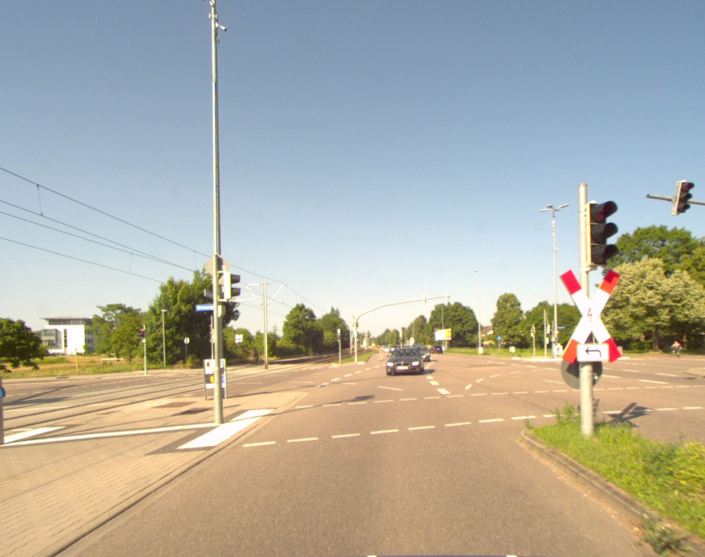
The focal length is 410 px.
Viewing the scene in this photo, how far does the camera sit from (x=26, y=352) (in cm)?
4327

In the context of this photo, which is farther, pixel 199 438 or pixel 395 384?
pixel 395 384

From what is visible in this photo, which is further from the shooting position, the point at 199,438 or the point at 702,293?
the point at 702,293

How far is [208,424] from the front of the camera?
9.00m

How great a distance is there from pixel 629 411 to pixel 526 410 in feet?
7.77

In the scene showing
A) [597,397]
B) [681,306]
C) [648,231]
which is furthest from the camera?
[648,231]

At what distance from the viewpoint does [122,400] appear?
15.3m

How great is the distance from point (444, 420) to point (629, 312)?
5028 centimetres

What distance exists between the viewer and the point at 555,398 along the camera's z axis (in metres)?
11.0

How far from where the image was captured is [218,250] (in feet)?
44.5

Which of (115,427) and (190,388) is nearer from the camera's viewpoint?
(115,427)

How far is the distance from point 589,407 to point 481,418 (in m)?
3.27

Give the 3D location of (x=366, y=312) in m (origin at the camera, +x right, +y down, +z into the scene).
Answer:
(1.48, 3.50, 41.27)

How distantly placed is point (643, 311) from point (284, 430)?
167ft

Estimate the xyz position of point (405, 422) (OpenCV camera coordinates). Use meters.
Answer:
(1.13, 3.02, 8.31)

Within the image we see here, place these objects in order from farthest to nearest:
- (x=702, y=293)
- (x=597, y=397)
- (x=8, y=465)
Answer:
(x=702, y=293) > (x=597, y=397) > (x=8, y=465)

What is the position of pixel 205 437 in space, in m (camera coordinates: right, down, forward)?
(-2.83, 3.06, 7.73)

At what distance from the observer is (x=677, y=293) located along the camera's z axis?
44494 mm

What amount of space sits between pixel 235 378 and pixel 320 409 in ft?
53.5

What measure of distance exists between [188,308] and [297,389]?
91.1 ft

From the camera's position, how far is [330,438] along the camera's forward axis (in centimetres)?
714

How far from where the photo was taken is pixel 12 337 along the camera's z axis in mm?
41271

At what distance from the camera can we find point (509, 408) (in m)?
9.60
